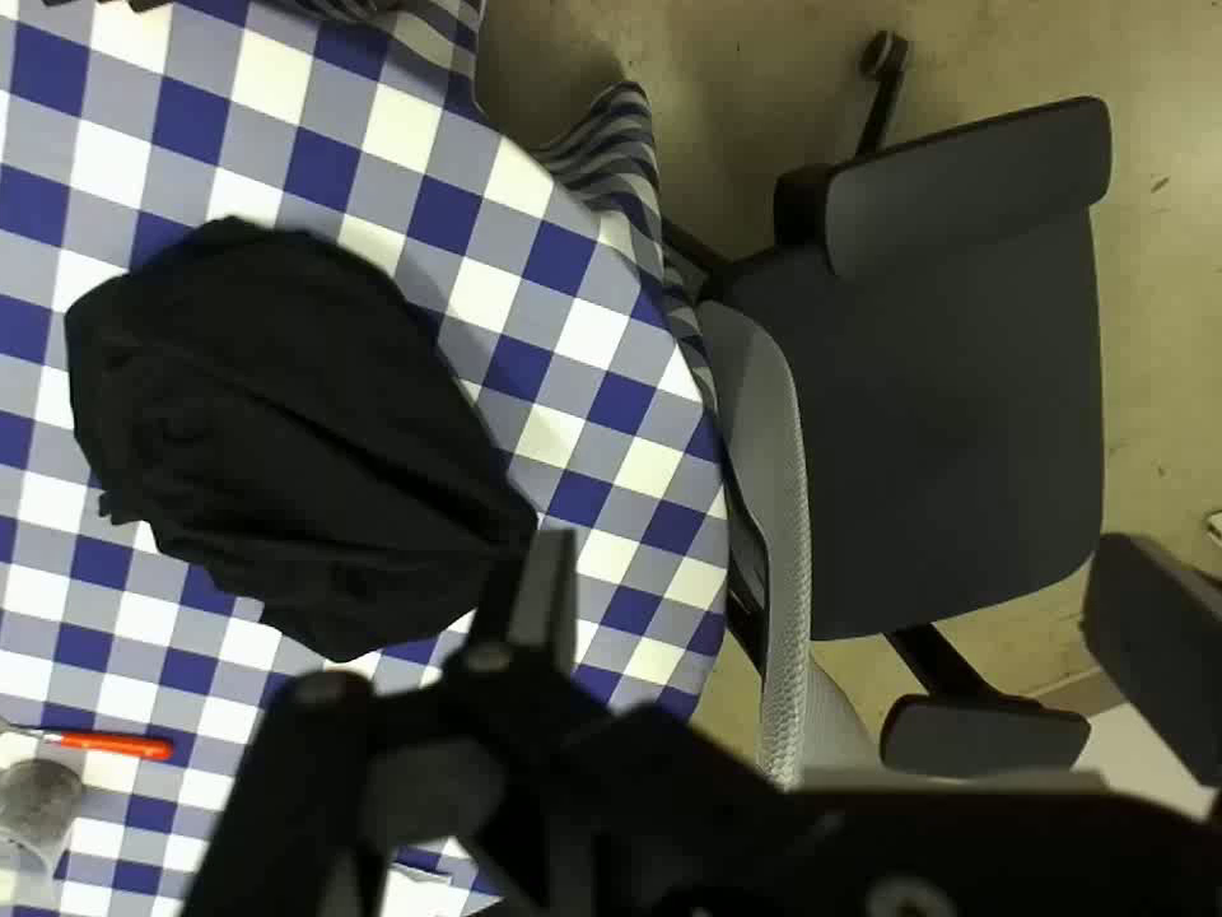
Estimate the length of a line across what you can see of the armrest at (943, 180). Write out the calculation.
True size: about 10.2 cm
Opposite edges: (931, 135), (961, 245)
Apparent size = sqrt((961 - 931)^2 + (245 - 135)^2) = 114 px
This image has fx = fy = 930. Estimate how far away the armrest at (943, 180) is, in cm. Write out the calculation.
Depth = focal length * true size / apparent size = 930 * 10.2 / 114 = 83.2 cm
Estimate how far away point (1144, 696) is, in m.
0.144
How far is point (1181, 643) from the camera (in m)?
0.134
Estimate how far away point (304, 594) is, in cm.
65.7
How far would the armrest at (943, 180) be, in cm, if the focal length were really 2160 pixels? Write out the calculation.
Depth = focal length * true size / apparent size = 2160 * 10.2 / 114 = 193.3 cm
